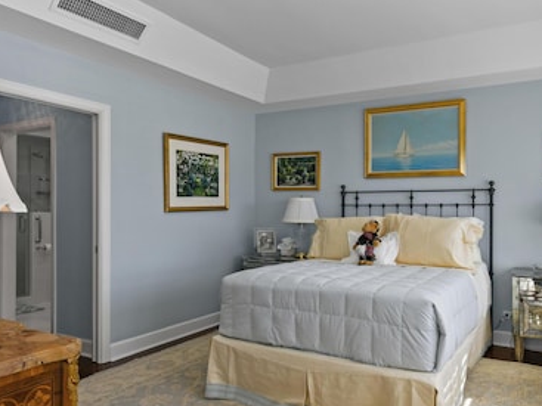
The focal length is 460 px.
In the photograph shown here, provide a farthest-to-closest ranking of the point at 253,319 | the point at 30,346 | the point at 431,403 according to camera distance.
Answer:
the point at 253,319, the point at 431,403, the point at 30,346

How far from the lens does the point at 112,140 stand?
170 inches

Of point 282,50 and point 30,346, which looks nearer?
point 30,346

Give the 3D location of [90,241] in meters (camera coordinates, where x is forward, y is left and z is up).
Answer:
(4.45, 1.62, -0.36)

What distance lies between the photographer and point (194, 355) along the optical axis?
431cm

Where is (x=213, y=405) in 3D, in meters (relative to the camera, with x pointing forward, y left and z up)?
(3.17, 0.38, -1.39)

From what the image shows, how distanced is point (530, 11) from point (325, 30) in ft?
5.60

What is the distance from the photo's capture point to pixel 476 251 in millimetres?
4089

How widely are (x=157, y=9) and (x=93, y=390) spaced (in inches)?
118

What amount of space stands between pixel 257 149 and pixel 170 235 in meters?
1.78

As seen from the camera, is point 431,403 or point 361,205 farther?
point 361,205

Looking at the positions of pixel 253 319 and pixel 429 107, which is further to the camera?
pixel 429 107

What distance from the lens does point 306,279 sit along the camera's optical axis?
3107 mm

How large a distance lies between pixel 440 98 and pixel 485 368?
2.70 metres

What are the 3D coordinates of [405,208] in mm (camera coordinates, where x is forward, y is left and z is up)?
(4918, -1481, -67)

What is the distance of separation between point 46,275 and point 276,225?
111 inches

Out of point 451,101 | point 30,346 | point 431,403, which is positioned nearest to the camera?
point 30,346

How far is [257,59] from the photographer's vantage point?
16.8 ft

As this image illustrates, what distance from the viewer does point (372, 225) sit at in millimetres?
4172

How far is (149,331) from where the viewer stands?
462 centimetres

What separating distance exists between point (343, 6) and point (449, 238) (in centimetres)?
209

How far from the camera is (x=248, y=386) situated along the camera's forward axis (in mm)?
3164

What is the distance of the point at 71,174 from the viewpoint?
4647mm
